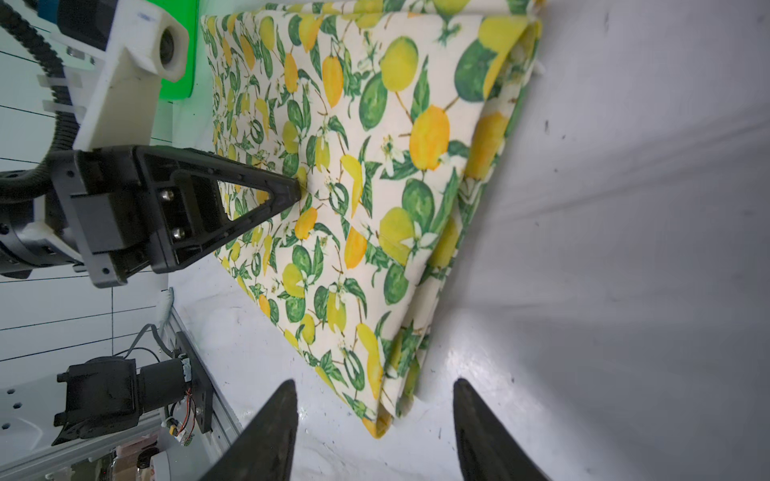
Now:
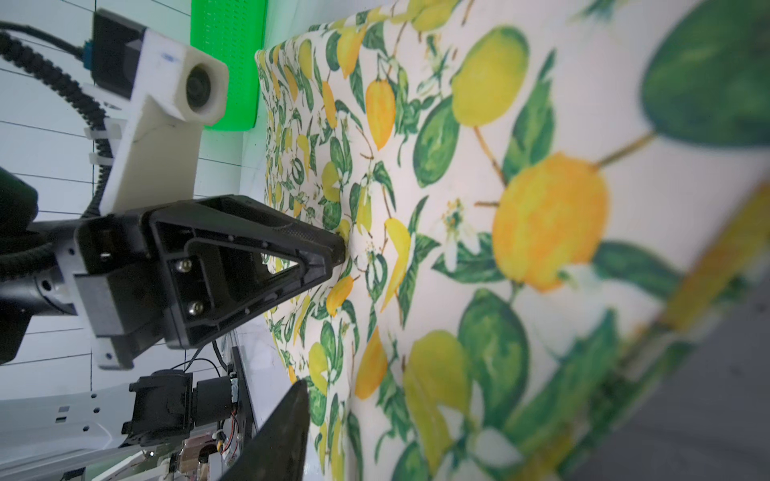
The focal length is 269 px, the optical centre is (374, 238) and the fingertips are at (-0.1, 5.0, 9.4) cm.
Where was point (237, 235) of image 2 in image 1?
[216, 169]
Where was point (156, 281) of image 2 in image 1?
[142, 209]
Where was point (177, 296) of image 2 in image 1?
[164, 220]
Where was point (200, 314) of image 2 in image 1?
[184, 238]
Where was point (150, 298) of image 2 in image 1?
[138, 223]
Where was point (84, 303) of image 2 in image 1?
[81, 222]
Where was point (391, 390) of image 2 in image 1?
[373, 251]
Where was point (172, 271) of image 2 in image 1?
[158, 199]
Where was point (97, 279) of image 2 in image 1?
[97, 198]
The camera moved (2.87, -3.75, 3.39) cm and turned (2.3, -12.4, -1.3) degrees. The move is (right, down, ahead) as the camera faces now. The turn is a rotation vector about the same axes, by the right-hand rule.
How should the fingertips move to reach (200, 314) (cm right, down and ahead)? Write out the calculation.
Match in image 1: (184, 238)
Lens distortion: small
With the camera's turn undone = (184, 238) rotated by (-2.3, 12.4, 1.3) degrees = (261, 245)
Shift in y = 245 - 314 = -69 px
Pixels from centre = 245 - 238 = 7 px
Depth = (focal length × move down - pixels from centre × move ahead) / shift = (269 × (-3.75) - 7 × 3.39) / (-69) = (-1008.75 - 23.73) / (-69) = -1032.48 / (-69) = 15.0 cm
Right of the camera ≈ -9.8 cm
Down from the camera ≈ 3.9 cm
From the fingertips = (right, down, depth) - fingertips = (-9.8, 3.9, 15.0) - (-0.1, 5.0, 9.4) = (-9.7, -1.1, 5.6) cm
Between the fingers? no
